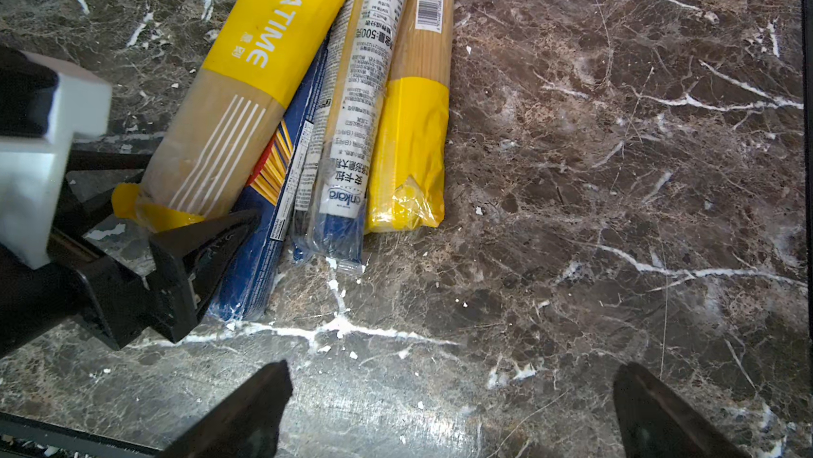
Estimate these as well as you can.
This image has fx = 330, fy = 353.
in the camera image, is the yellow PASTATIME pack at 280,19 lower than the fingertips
no
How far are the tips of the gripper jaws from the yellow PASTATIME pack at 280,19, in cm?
28.3
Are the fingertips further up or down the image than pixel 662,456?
up
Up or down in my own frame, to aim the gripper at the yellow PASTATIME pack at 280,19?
up
